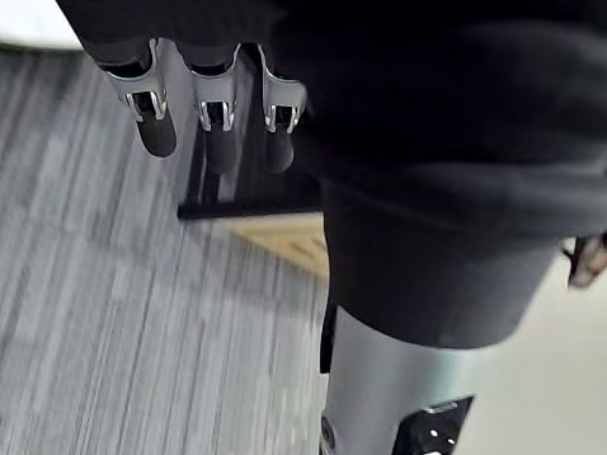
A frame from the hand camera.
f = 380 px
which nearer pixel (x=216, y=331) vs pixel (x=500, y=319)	Pixel (x=500, y=319)
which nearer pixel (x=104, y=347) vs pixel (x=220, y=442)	Pixel (x=104, y=347)
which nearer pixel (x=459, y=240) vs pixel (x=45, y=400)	Pixel (x=459, y=240)
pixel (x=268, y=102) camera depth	5.7 inches
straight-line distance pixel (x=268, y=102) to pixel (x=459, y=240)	4.0 inches
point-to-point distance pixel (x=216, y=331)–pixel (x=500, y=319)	41.6 inches
